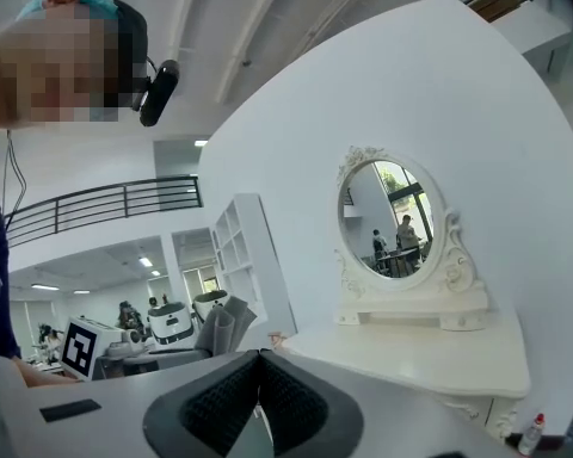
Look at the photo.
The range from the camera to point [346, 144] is 91 cm.
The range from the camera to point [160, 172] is 347 cm.
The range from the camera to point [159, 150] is 361 cm.
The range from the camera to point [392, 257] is 81 cm.
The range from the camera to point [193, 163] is 395 cm.
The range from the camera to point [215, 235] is 217 cm.
